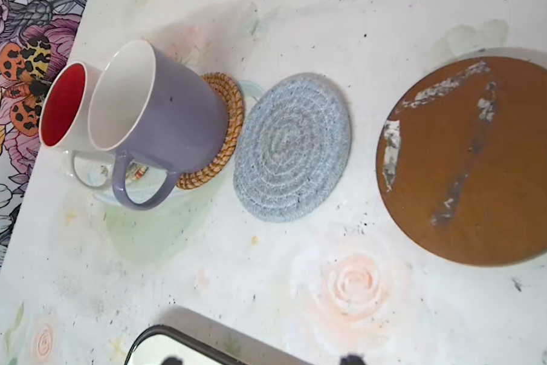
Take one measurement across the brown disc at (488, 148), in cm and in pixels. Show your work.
True span ≈ 10.7 cm
Edges: (488, 57), (488, 265)
Span in pixels = 265 - 57 = 208 px
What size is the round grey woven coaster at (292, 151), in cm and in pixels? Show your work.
True span ≈ 10.9 cm
Edges: (275, 221), (311, 73)
Span in pixels = √((311 - 275)² + (221 - 73)²) = 152 px
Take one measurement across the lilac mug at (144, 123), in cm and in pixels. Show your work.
True span ≈ 11.0 cm
Edges: (99, 78), (192, 171)
Span in pixels = √((192 - 99)² + (171 - 78)²) = 132 px
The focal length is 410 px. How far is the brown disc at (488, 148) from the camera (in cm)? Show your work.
Distance from the camera = focal length · true span / span in pixels = 410 · 10.7 / 208 = 21.1 cm
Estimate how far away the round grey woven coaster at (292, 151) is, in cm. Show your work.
Distance from the camera = focal length · true span / span in pixels = 410 · 10.9 / 152 = 29.4 cm
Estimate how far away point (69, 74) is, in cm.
41.5
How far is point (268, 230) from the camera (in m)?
0.308
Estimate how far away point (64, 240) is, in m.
0.492
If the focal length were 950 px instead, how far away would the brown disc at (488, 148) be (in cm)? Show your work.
Distance from the camera = focal length · true span / span in pixels = 950 · 10.7 / 208 = 48.9 cm
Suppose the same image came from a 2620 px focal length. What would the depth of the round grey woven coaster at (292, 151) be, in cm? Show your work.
Distance from the camera = focal length · true span / span in pixels = 2620 · 10.9 / 152 = 187.9 cm
